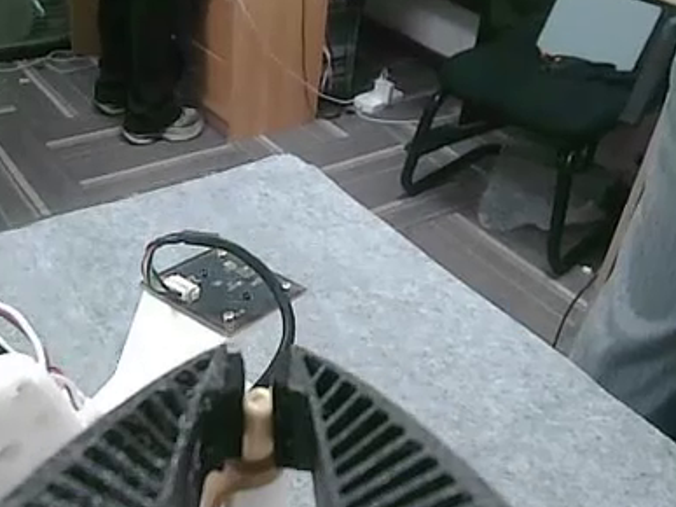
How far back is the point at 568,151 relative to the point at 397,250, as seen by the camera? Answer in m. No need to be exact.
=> 1.0 m.
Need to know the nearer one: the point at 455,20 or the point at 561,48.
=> The point at 561,48.
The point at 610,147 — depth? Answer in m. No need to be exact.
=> 2.0 m.
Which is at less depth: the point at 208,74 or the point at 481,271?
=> The point at 481,271.
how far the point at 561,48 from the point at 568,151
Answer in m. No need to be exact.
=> 0.3 m.
